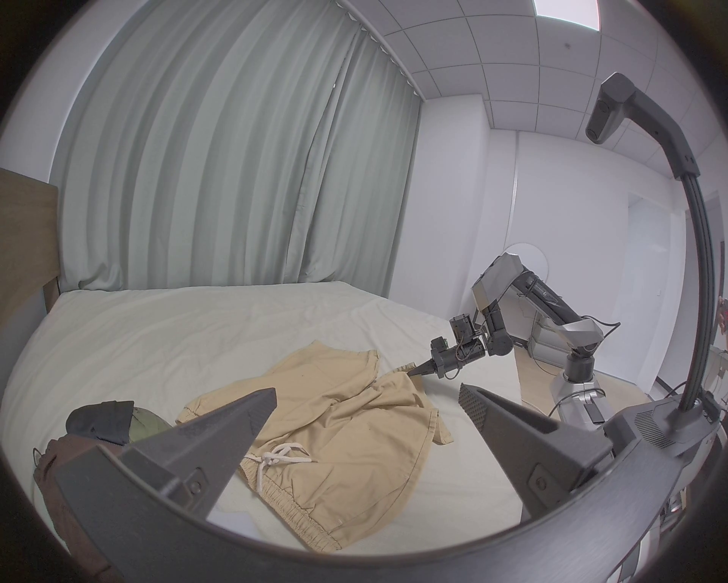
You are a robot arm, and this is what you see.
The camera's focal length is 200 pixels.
[INFO] viewer distance to the spot at pixel [406, 304]: 2.33 meters
[INFO] the spot at pixel [443, 241] depth from viewpoint: 2.08 meters
[INFO] camera proximity the spot at pixel [397, 353] vs the spot at pixel [422, 315]: the spot at pixel [397, 353]
[INFO] Euclidean the spot at pixel [397, 353]–the spot at pixel [523, 386]: 1.54 meters
